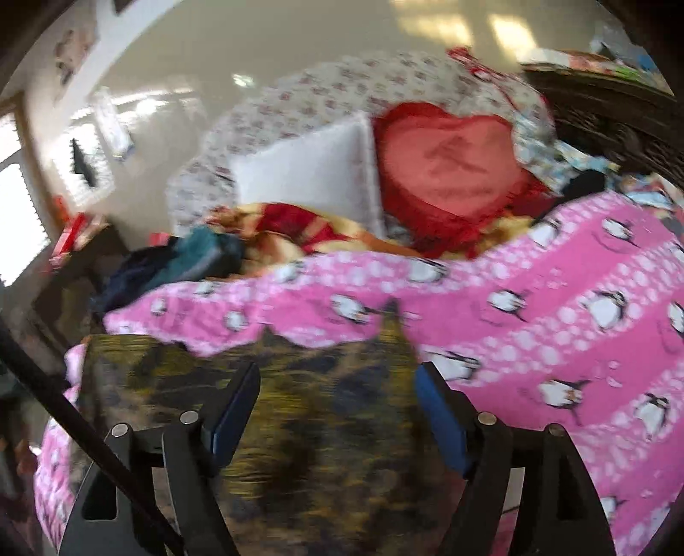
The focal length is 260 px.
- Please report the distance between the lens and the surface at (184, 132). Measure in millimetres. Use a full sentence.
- From the lens, the surface at (184, 132) is about 881 millimetres away.
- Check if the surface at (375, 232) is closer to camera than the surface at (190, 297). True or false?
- false
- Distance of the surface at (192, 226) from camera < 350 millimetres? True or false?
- false
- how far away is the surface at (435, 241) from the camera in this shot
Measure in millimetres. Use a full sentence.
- The picture puts the surface at (435, 241) at a depth of 523 millimetres.
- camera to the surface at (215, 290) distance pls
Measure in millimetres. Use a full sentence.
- The surface at (215, 290) lies at roughly 419 millimetres from the camera.
